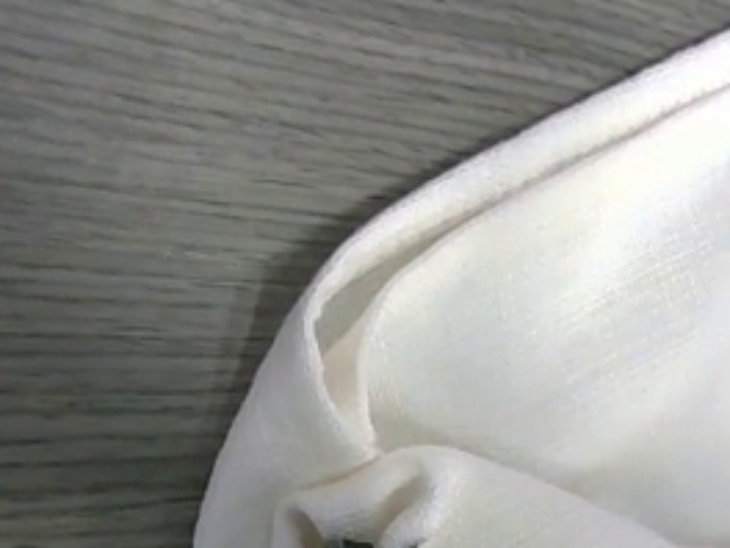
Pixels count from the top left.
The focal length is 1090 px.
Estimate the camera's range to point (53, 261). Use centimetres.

12.6 cm

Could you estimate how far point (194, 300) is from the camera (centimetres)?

13.7 cm

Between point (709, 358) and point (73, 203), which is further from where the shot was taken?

Point (709, 358)

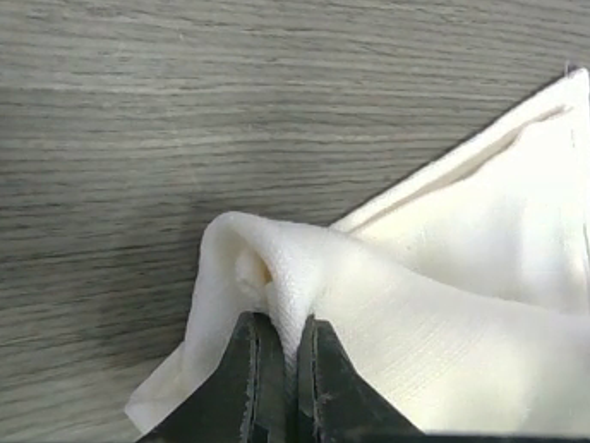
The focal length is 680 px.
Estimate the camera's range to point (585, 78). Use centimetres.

22.6 cm

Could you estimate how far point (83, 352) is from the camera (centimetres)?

14.2 cm

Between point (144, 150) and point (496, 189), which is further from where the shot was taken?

Point (496, 189)

